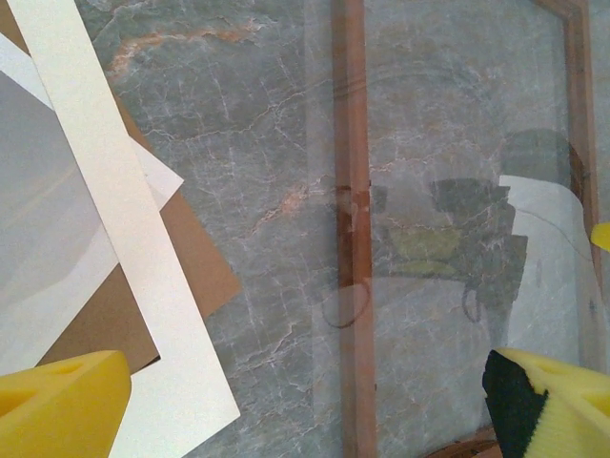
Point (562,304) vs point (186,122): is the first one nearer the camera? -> No
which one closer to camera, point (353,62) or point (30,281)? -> point (30,281)
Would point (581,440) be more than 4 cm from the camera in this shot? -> Yes
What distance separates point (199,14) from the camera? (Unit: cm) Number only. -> 19.9
